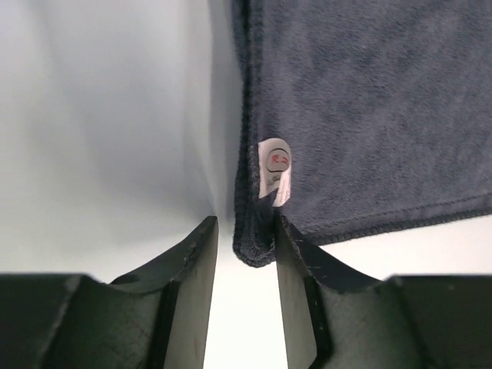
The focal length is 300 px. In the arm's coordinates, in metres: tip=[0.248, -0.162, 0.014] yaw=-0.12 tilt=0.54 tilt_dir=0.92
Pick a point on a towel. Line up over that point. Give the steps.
Towel: pixel (370, 115)
Spot straight below the gripper: (242, 218)
Error right in the image ≈ 0.066 m
Error up in the image ≈ 0.046 m
Image right, in the arm's axes = (cos(yaw), sin(yaw)) = (cos(-0.12), sin(-0.12)) = (0.993, -0.120)
Image up, in the arm's axes = (-sin(yaw), cos(yaw)) = (0.120, 0.993)
Move = error right × image right + error up × image up = 0.066 × (0.993, -0.120) + 0.046 × (0.120, 0.993) = (0.071, 0.038) m
Target = tip + move = (0.248, -0.162) + (0.071, 0.038) = (0.319, -0.124) m
Length of the move = √(0.071² + 0.038²) = 0.081 m
Already lined up (within 0.02 m)? 0.081 ≥ 0.02, so no
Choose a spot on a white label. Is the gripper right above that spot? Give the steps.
White label: pixel (274, 171)
Spot straight below the gripper: (242, 218)
Error right in the image ≈ 0.015 m
Error up in the image ≈ 0.025 m
Image right, in the arm's axes = (cos(yaw), sin(yaw)) = (cos(-0.12), sin(-0.12)) = (0.993, -0.120)
Image up, in the arm's axes = (-sin(yaw), cos(yaw)) = (0.120, 0.993)
Move = error right × image right + error up × image up = 0.015 × (0.993, -0.120) + 0.025 × (0.120, 0.993) = (0.018, 0.023) m
Target = tip + move = (0.248, -0.162) + (0.018, 0.023) = (0.266, -0.139) m
Length of the move = √(0.018² + 0.023²) = 0.029 m
Lined up (within 0.02 m)? 0.029 ≥ 0.02, so no
